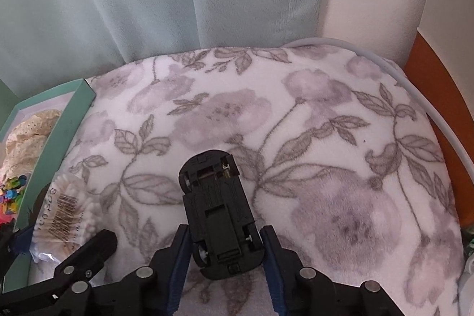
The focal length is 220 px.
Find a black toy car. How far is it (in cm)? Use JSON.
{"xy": [218, 210], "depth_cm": 11.2}
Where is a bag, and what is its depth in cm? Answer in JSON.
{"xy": [64, 207], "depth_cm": 13.4}
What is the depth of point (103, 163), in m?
0.182
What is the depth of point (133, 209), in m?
0.154
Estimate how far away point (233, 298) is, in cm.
11.4
